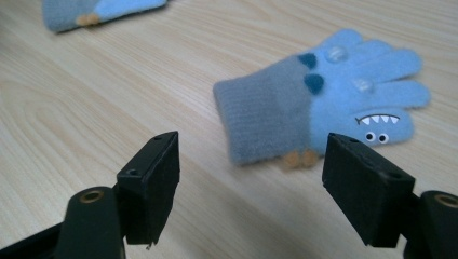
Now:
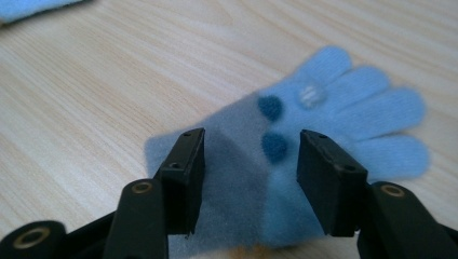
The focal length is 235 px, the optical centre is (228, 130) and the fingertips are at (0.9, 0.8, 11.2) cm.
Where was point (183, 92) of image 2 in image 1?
[236, 61]
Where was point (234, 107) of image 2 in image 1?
[280, 62]
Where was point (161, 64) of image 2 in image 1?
[218, 44]
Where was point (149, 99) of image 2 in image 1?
[210, 66]
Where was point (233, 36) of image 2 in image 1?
[272, 26]
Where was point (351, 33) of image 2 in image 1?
[359, 22]
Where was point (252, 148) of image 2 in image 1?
[297, 85]
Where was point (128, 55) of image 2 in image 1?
[192, 40]
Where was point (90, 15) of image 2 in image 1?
[162, 17]
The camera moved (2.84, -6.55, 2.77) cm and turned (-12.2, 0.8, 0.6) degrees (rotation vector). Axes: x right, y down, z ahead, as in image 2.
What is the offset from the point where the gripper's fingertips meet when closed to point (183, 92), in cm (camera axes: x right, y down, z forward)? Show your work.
Same point in image 1: (236, 61)
Lens distortion: small
With the camera's turn undone = (236, 61) rotated by (12.2, -0.8, -0.6) degrees = (232, 2)
Parallax in y = 2 − 92 = -90 px
Pixels from centre = 2 − 130 = -128 px
Depth = (focal length × move down − pixels from centre × move ahead) ÷ parallax = (235 × (-6.55) − (-128) × 2.77) ÷ (-90) = (-1539.25 − (-354.56)) ÷ (-90) = -1184.69 ÷ (-90) = 13.2 cm
Right of the camera = (x − centre x) × depth ÷ focal length = (183 − 228) × 13.2 ÷ 235 = -2.5 cm
Down from the camera = (y − centre y) × depth ÷ focal length = (92 − 130) × 13.2 ÷ 235 = -2.1 cm
From the fingertips = (right, down, depth) − fingertips = (-2.5, -2.1, 13.2) − (0.9, 0.8, 11.2) = (-3.4, -2.9, 2.0) cm
Between the fingers? no
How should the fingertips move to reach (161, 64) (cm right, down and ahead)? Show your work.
Same point in image 1: (218, 44)
Lens distortion: small
With the camera's turn undone = (218, 44) rotated by (12.2, -0.8, -0.6) degrees = (212, -19)
Parallax in y = -19 − 64 = -83 px
Pixels from centre = -19 − 130 = -149 px
Depth = (focal length × move down − pixels from centre × move ahead) ÷ parallax = (235 × (-6.55) − (-149) × 2.77) ÷ (-83) = (-1539.25 − (-412.73)) ÷ (-83) = -1126.52 ÷ (-83) = 13.6 cm
Right of the camera = (x − centre x) × depth ÷ focal length = (161 − 228) × 13.6 ÷ 235 = -3.9 cm
Down from the camera = (y − centre y) × depth ÷ focal length = (64 − 130) × 13.6 ÷ 235 = -3.8 cm
From the fingertips = (right, down, depth) − fingertips = (-3.9, -3.8, 13.6) − (0.9, 0.8, 11.2) = (-4.8, -4.6, 2.4) cm
Between the fingers? no
